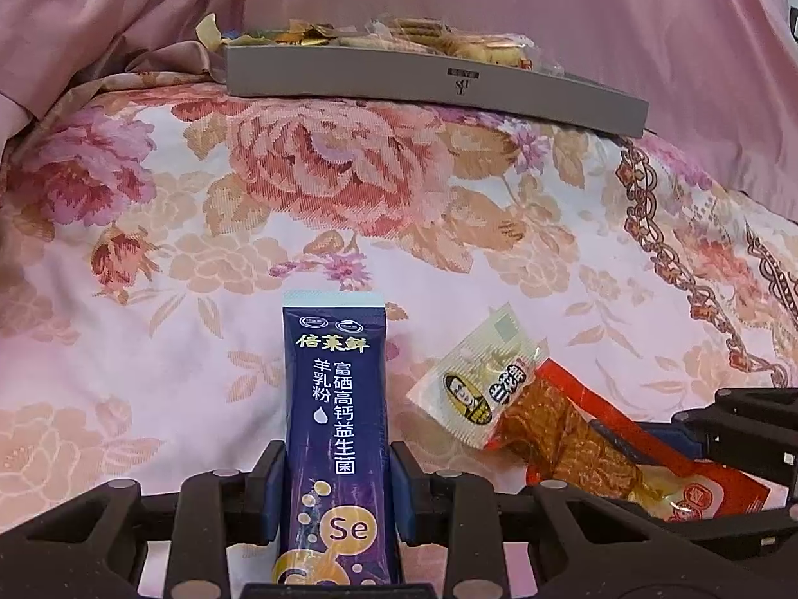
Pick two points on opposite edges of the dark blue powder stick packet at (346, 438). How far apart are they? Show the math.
Physical size ≈ 3.0 cm
Opposite edges: (286, 437), (388, 440)
Size in pixels = √((388 − 286)² + (440 − 437)²) = 102 px
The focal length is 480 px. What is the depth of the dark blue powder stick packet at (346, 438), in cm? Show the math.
Depth = focal length × physical size ÷ size in pixels = 480 × 3.0 ÷ 102 = 14.1 cm
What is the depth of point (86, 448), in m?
0.159
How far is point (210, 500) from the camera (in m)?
0.087
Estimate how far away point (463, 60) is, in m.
0.283
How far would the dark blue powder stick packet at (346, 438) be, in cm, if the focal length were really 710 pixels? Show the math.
Depth = focal length × physical size ÷ size in pixels = 710 × 3.0 ÷ 102 = 20.9 cm
